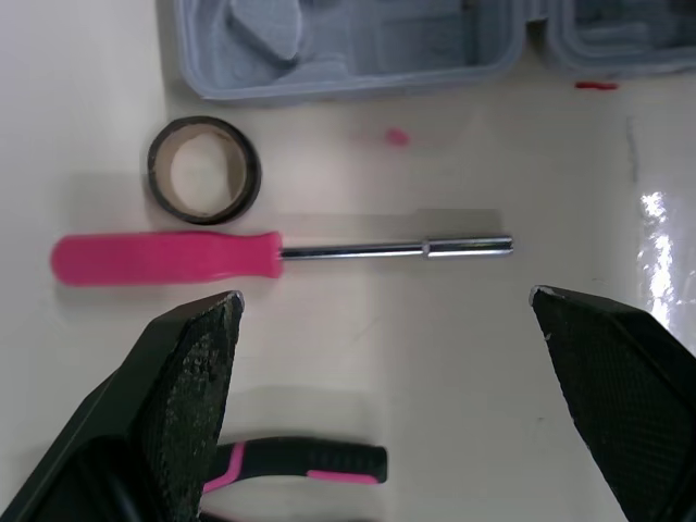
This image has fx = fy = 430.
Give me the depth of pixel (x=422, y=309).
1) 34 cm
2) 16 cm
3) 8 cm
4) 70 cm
2
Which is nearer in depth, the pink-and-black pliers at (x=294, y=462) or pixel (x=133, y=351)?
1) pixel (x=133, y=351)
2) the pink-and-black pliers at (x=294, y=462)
1
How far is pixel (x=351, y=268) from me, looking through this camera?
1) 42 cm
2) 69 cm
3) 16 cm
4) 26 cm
3
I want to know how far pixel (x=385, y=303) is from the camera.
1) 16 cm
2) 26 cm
1
